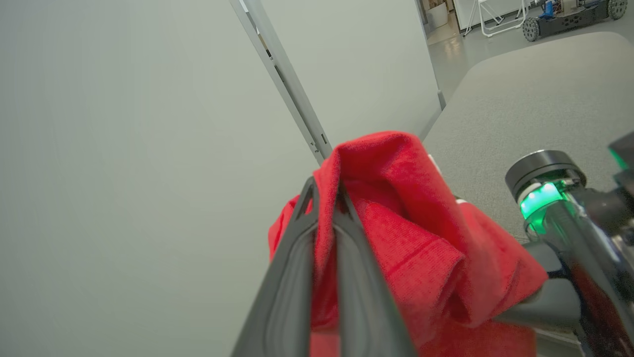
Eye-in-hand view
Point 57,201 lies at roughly 39 cm from the camera.
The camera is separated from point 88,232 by 42 cm.
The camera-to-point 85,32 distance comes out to 39 cm.
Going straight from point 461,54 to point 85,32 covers 309 cm.
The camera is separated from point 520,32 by 220 cm.
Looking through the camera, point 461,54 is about 251 cm away.
